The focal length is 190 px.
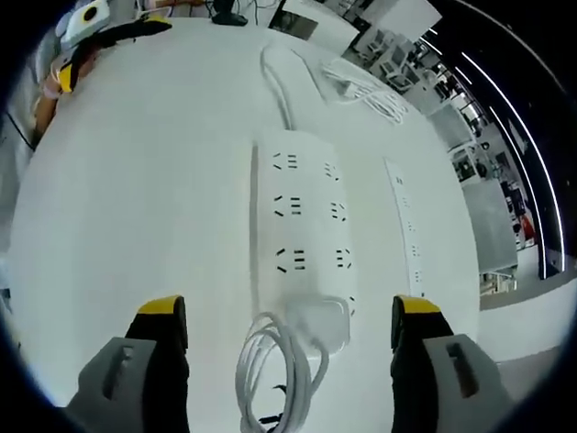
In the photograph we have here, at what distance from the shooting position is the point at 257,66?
263 millimetres

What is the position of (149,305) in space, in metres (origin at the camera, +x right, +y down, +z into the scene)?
(-0.074, 0.048, 0.076)

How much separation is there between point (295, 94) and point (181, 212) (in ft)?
0.815

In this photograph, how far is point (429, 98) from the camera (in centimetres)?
168.4

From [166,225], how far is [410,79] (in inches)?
127.93

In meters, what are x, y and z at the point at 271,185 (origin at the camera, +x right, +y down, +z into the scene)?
(-0.015, -0.027, 0.170)

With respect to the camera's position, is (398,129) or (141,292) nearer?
(141,292)

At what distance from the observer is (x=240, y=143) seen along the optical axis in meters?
0.198

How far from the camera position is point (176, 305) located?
8.3 centimetres

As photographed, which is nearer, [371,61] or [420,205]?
[420,205]

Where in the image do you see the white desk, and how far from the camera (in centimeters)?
(134, 197), 13.6 centimeters

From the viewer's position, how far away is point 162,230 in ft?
0.462

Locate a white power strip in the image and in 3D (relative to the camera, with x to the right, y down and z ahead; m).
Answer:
(304,217), at (0.013, 0.001, 0.163)

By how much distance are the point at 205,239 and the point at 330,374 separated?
19.0 cm

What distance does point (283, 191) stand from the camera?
0.167 meters

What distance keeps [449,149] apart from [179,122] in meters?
1.909

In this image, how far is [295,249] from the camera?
6.00 inches

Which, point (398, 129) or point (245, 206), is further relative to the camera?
point (398, 129)

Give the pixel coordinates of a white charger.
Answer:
(319, 322)

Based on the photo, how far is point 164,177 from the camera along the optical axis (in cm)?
15.4
